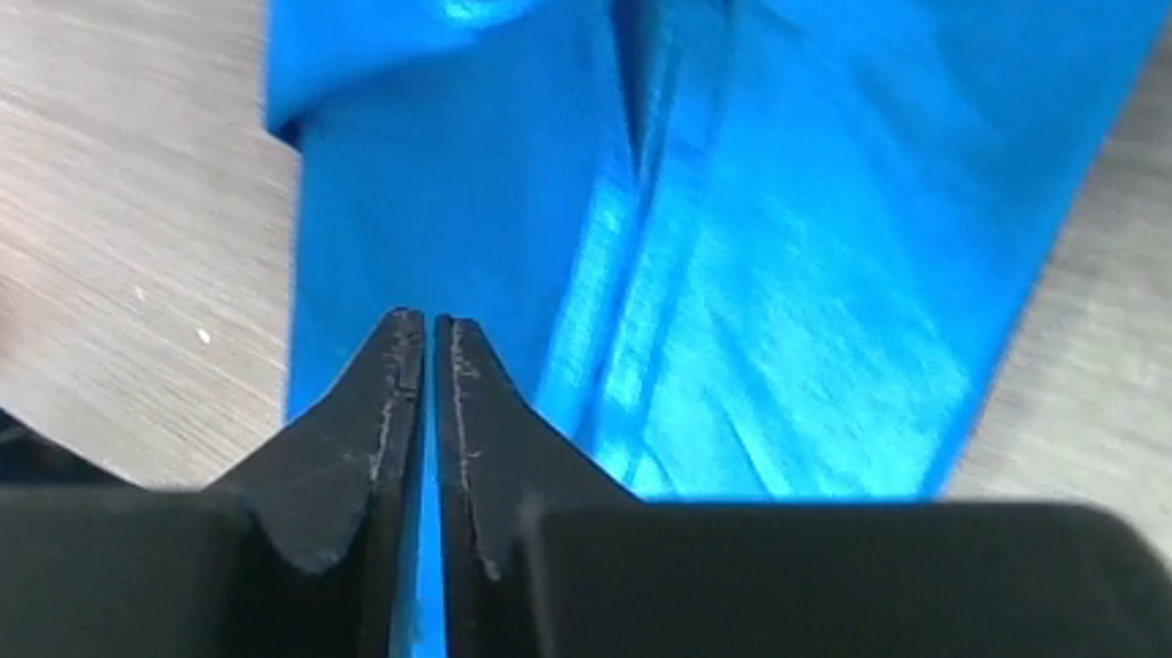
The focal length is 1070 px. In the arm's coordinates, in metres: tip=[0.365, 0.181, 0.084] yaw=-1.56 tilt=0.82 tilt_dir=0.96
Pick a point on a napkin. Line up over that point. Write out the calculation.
Napkin: at (768, 183)
Where the gripper would land: (666, 195)
Gap right in the image ≈ 0.019 m
Gap up in the image ≈ 0.009 m
Image right, in the arm's axes = (cos(yaw), sin(yaw)) = (cos(-1.56), sin(-1.56)) = (0.011, -1.000)
Image up, in the arm's axes = (-sin(yaw), cos(yaw)) = (1.000, 0.011)
Move = gap right × image right + gap up × image up = 0.019 × (0.011, -1.000) + 0.009 × (1.000, 0.011) = (0.009, -0.019) m
New position = tip + move = (0.365, 0.181) + (0.009, -0.019) = (0.374, 0.162) m
Distance to move = √(0.009² + (-0.019)²) = 0.021 m
Lined up already (within 0.02 m)? 0.021 ≥ 0.02, so no
